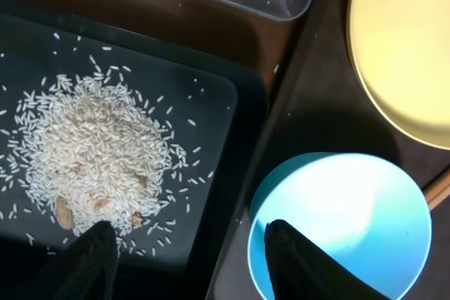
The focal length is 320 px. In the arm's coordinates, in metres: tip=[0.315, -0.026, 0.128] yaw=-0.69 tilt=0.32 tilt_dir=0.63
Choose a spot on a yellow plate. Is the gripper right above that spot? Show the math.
Yellow plate: at (423, 12)
Going straight down, the gripper lands at: (171, 144)
Offset right in the image: about 0.175 m
Offset up in the image: about 0.095 m
Image right, in the arm's axes = (cos(yaw), sin(yaw)) = (cos(-0.69), sin(-0.69)) = (0.771, -0.637)
Image up, in the arm's axes = (-sin(yaw), cos(yaw)) = (0.637, 0.771)
Move = offset right * image right + offset up * image up = 0.175 * (0.771, -0.637) + 0.095 * (0.637, 0.771) = (0.195, -0.038) m
Target = tip + move = (0.315, -0.026) + (0.195, -0.038) = (0.510, -0.064) m
Length of the move = sqrt(0.195^2 + (-0.038)^2) = 0.199 m
Lined up (within 0.02 m)? 0.199 >= 0.02, so no
